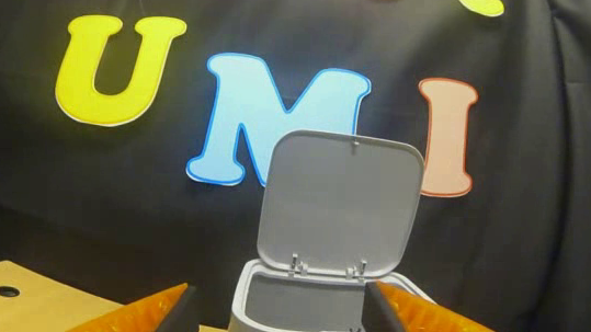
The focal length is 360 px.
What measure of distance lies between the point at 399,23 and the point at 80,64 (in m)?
0.751

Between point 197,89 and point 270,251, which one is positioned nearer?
point 270,251

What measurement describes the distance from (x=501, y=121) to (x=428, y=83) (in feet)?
0.743

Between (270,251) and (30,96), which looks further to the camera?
(30,96)

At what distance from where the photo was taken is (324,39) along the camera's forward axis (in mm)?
730

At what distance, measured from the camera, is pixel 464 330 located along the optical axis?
0.326 feet

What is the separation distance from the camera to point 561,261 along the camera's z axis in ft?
2.180

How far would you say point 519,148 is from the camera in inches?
29.14

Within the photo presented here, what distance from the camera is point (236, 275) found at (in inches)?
27.03

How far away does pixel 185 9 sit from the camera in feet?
2.308

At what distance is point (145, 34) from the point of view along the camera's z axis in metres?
0.680

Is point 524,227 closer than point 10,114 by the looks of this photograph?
No

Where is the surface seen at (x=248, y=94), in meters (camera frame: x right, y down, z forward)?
(-0.095, -0.163, 0.696)

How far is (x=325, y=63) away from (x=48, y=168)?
0.666 metres

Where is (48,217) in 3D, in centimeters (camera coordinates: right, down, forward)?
(-54.0, 14.2, 62.8)

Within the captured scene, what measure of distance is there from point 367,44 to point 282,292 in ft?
2.004

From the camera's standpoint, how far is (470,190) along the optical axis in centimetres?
74.2

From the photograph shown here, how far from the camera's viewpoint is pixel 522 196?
733 mm

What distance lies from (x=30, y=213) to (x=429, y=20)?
3.553 ft

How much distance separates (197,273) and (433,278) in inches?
20.52

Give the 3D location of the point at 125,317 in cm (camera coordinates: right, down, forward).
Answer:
(-6.2, 6.6, 10.9)
